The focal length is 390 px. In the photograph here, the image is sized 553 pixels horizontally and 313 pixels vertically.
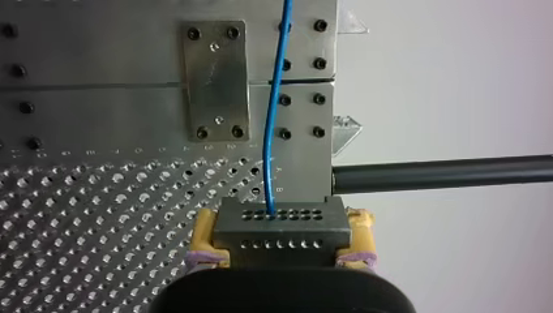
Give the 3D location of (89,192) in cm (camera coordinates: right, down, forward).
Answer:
(-16.8, 2.2, 35.0)

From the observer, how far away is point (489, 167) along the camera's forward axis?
0.42 meters

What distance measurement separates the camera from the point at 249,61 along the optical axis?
0.33 meters

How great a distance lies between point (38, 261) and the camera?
0.37m

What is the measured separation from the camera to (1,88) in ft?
1.03

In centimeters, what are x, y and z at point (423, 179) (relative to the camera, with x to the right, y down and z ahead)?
(15.1, 1.2, 41.0)

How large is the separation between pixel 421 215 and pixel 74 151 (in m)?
0.35

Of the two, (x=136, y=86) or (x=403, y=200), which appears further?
(x=403, y=200)

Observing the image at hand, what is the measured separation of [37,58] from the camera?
311mm

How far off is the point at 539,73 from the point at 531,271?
23.4 cm

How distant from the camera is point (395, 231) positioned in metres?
0.43

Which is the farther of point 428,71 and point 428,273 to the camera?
point 428,273

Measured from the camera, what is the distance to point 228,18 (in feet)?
1.04

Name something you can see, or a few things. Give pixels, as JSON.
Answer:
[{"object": "connector", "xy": [281, 228]}]

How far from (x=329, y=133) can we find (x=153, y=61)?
16.1cm

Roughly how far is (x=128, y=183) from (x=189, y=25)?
0.15m

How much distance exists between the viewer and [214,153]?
13.76 inches

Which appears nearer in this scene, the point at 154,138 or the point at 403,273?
the point at 154,138
